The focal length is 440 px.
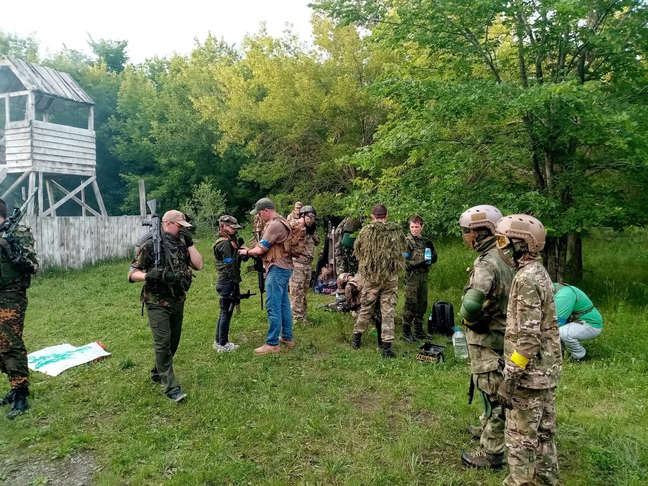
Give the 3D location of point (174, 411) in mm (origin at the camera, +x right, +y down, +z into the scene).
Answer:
(-1516, 1712, 4445)

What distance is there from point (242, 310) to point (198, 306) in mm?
1148

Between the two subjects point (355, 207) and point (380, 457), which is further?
point (355, 207)

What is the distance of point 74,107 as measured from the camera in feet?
57.3

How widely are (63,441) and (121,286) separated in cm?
775

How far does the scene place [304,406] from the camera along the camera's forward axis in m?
4.54

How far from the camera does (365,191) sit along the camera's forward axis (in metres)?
8.73

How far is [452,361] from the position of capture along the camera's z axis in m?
5.71

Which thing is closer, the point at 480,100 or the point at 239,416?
the point at 239,416

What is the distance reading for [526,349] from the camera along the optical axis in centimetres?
277

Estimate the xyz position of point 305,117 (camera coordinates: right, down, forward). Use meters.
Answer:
(-0.61, -4.02, 13.98)

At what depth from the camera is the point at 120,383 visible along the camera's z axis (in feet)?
16.8

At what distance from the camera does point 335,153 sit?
44.4ft

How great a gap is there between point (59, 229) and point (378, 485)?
12408mm

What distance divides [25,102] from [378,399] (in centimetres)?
1745

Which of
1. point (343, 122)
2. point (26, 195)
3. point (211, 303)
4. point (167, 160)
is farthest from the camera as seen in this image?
point (167, 160)

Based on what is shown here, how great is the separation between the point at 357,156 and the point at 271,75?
818cm

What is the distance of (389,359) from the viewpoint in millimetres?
5824

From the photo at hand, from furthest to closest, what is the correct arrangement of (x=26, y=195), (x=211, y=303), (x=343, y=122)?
(x=26, y=195) → (x=343, y=122) → (x=211, y=303)

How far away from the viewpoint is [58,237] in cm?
1251

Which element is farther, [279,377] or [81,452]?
[279,377]

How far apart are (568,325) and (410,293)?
2.24m

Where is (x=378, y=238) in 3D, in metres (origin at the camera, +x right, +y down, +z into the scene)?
(0.76, -0.06, 6.04)
